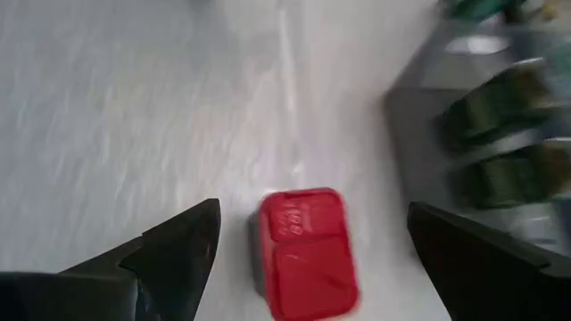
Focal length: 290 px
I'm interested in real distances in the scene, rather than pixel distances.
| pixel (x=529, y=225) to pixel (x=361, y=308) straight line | 0.18 m |
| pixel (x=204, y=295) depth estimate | 0.20 m |
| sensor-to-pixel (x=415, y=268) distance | 0.24 m |
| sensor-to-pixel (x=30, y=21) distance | 0.24 m |
